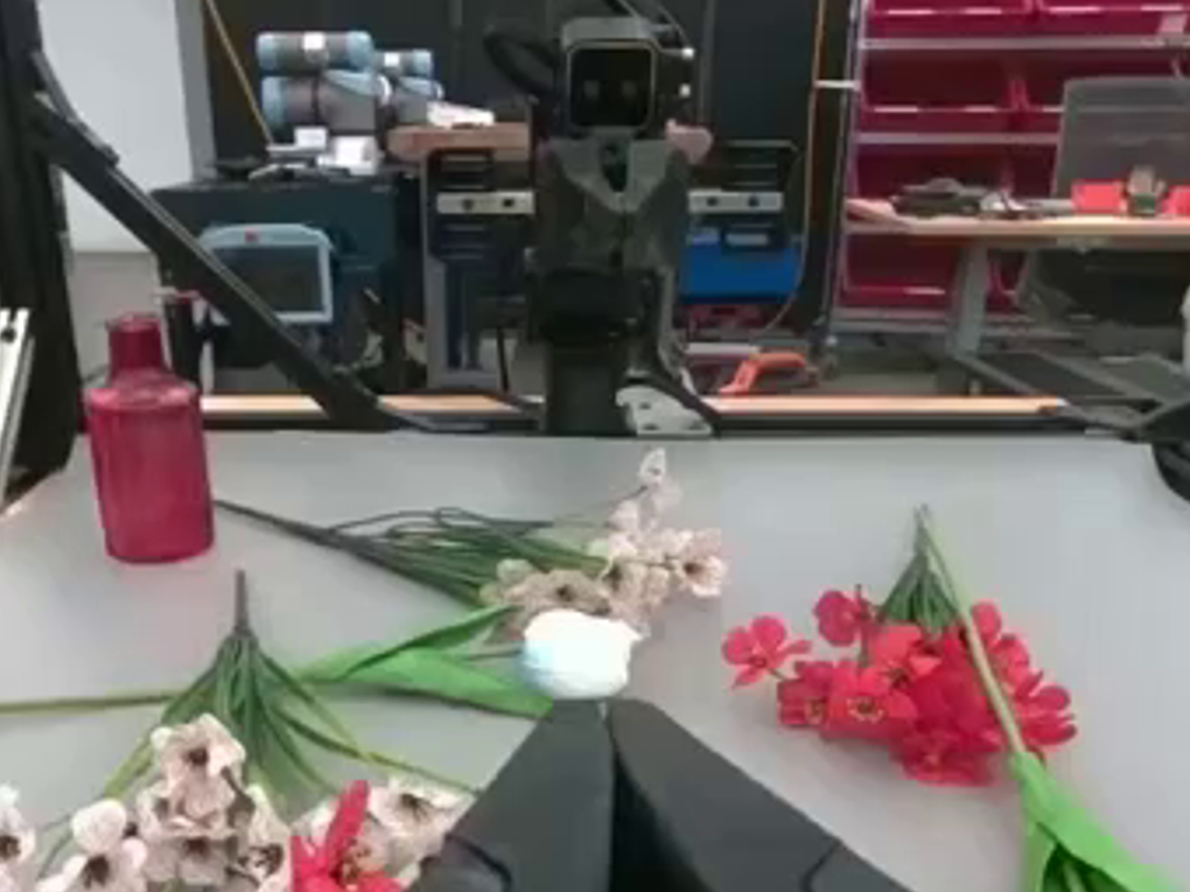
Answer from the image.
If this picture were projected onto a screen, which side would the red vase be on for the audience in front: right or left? Left
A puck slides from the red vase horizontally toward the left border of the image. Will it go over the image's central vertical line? No
